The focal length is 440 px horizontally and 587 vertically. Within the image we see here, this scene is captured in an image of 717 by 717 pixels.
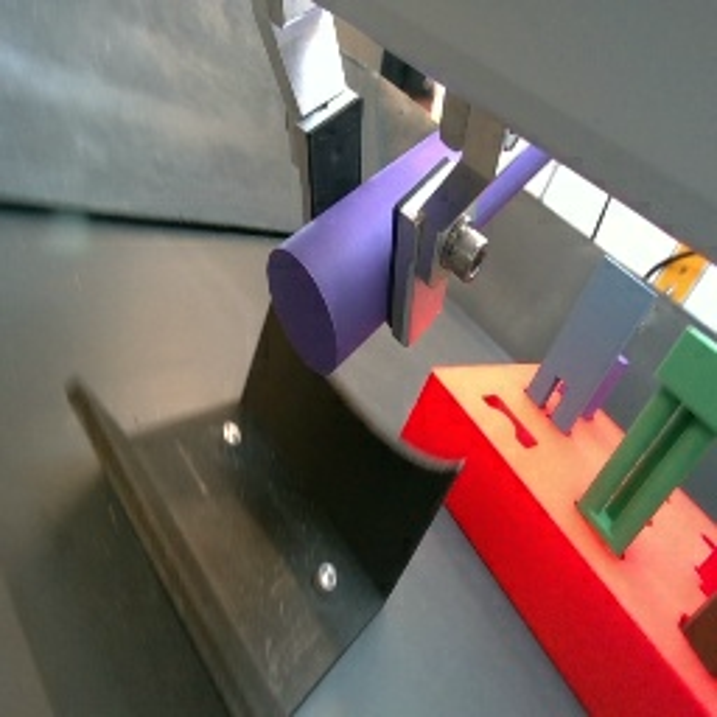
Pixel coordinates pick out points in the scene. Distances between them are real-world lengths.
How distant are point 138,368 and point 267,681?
0.15 m

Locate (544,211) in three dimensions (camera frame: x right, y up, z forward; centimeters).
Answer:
(25.2, 14.3, 56.4)

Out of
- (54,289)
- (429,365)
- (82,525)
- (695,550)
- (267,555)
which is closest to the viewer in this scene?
(82,525)

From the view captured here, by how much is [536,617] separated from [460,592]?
0.05m

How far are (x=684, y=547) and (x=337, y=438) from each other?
274 mm

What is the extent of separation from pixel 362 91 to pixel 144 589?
0.61m

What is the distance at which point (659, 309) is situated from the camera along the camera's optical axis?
505 millimetres

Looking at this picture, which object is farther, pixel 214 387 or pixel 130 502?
pixel 214 387

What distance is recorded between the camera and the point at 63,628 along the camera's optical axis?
0.488 ft

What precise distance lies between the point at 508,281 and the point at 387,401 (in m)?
0.31

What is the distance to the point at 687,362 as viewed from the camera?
22.7cm

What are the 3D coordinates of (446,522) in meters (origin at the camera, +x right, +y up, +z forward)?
(0.064, -0.081, 0.289)

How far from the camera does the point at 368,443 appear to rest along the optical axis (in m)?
0.21

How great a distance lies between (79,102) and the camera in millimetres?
319

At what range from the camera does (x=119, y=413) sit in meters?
0.22

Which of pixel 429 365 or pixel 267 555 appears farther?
pixel 429 365

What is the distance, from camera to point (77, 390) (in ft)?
0.55

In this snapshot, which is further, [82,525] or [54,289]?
[54,289]

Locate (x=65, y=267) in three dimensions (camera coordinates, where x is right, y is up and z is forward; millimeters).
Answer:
(-180, 43, 274)

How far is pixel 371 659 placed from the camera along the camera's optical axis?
0.645ft

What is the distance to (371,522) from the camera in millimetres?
214

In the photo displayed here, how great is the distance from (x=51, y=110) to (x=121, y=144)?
48 mm

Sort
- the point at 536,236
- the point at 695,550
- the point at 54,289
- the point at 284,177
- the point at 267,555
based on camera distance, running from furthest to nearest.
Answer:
1. the point at 536,236
2. the point at 284,177
3. the point at 695,550
4. the point at 54,289
5. the point at 267,555
